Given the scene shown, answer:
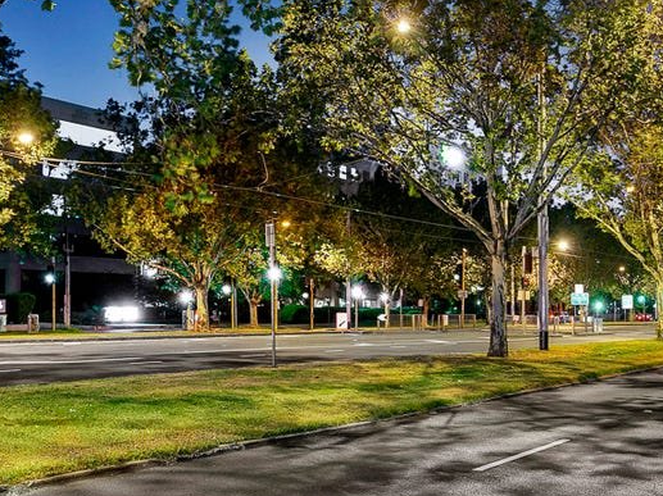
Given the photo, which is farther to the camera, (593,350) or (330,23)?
(593,350)

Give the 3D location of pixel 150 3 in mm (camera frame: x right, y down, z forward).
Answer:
(-2648, -3592, 12591)

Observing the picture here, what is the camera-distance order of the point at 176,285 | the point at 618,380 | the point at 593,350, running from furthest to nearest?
the point at 176,285 → the point at 593,350 → the point at 618,380

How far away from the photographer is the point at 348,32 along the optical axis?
77.7 feet

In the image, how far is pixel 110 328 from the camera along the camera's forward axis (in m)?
60.1

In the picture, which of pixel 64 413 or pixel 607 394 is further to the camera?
pixel 607 394

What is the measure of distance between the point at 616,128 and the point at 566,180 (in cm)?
938

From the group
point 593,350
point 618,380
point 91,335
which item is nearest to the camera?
point 618,380

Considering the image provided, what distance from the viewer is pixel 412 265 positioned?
226 ft

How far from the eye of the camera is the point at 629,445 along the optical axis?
1177 centimetres

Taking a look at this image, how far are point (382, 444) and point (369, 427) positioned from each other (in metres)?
1.61

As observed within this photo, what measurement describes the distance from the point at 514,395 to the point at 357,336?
2996 centimetres

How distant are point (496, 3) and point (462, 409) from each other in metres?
12.4

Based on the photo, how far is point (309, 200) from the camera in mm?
50469

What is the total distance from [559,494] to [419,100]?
17.9 m

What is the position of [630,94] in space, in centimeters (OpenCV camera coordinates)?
(830, -427, 2352)

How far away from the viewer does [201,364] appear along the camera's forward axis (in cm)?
2484

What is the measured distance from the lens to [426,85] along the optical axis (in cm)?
2511

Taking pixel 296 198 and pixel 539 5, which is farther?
pixel 296 198

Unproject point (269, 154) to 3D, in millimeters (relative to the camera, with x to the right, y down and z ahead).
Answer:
(-3494, -5337, 48981)

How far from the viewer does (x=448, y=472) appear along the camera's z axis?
1000 centimetres

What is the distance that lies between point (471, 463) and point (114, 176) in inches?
1798

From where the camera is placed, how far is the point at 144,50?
12946mm
